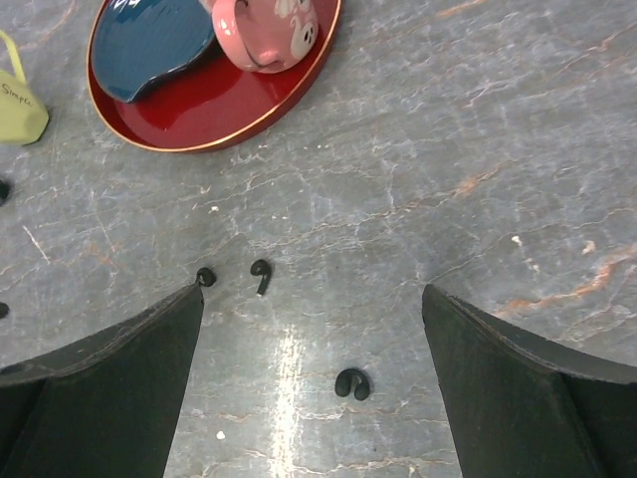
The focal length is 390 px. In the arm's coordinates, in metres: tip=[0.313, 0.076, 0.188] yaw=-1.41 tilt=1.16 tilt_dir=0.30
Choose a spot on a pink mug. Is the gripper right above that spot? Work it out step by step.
Pink mug: at (264, 35)
Where the gripper would land: (379, 321)
Error right in the image ≈ -0.076 m
Error up in the image ≈ 0.236 m
Image right, in the arm's axes = (cos(yaw), sin(yaw)) = (cos(-1.41), sin(-1.41)) = (0.160, -0.987)
Image up, in the arm's axes = (-sin(yaw), cos(yaw)) = (0.987, 0.160)
Move = error right · image right + error up · image up = -0.076 · (0.160, -0.987) + 0.236 · (0.987, 0.160) = (0.221, 0.113) m
New position = tip + move = (0.313, 0.076) + (0.221, 0.113) = (0.534, 0.189) m
Distance to move = √(0.221² + 0.113²) = 0.248 m
Lined up (within 0.02 m)? 0.248 ≥ 0.02, so no
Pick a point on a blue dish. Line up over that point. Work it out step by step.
Blue dish: at (146, 40)
Where the gripper would land: (379, 321)
Error right in the image ≈ -0.238 m
Error up in the image ≈ 0.308 m
Image right, in the arm's axes = (cos(yaw), sin(yaw)) = (cos(-1.41), sin(-1.41)) = (0.160, -0.987)
Image up, in the arm's axes = (-sin(yaw), cos(yaw)) = (0.987, 0.160)
Move = error right · image right + error up · image up = -0.238 · (0.160, -0.987) + 0.308 · (0.987, 0.160) = (0.266, 0.284) m
New position = tip + move = (0.313, 0.076) + (0.266, 0.284) = (0.579, 0.360) m
Distance to move = √(0.266² + 0.284²) = 0.389 m
Lined up before the move (within 0.02 m)? 0.389 ≥ 0.02, so no
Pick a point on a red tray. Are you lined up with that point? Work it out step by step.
Red tray: at (215, 105)
Where the gripper would land: (379, 321)
Error right in the image ≈ -0.157 m
Error up in the image ≈ 0.221 m
Image right, in the arm's axes = (cos(yaw), sin(yaw)) = (cos(-1.41), sin(-1.41)) = (0.160, -0.987)
Image up, in the arm's axes = (-sin(yaw), cos(yaw)) = (0.987, 0.160)
Move = error right · image right + error up · image up = -0.157 · (0.160, -0.987) + 0.221 · (0.987, 0.160) = (0.193, 0.190) m
New position = tip + move = (0.313, 0.076) + (0.193, 0.190) = (0.506, 0.266) m
Distance to move = √(0.193² + 0.190²) = 0.271 m
Lined up (within 0.02 m)? 0.271 ≥ 0.02, so no
